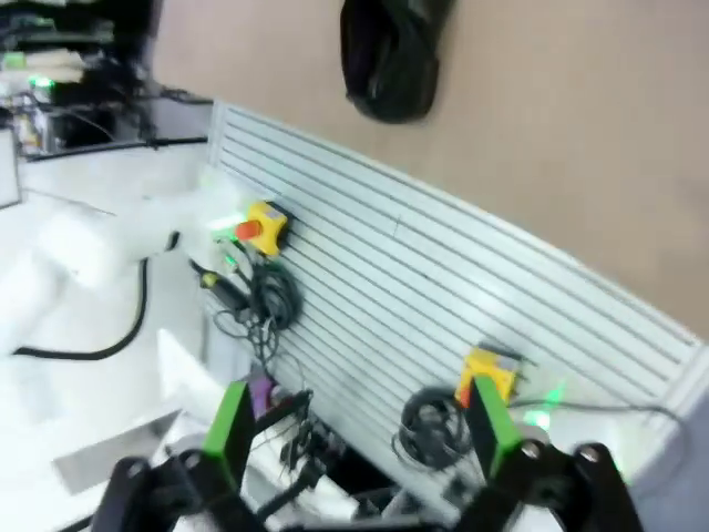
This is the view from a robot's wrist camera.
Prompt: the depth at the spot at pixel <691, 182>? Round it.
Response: Approx. 10 in.

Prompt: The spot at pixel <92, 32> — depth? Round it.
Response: Approx. 50 in.

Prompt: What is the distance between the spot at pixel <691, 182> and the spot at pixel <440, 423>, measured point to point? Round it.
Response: Approx. 21 in.

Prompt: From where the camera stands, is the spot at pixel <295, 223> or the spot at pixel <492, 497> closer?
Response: The spot at pixel <492, 497>.

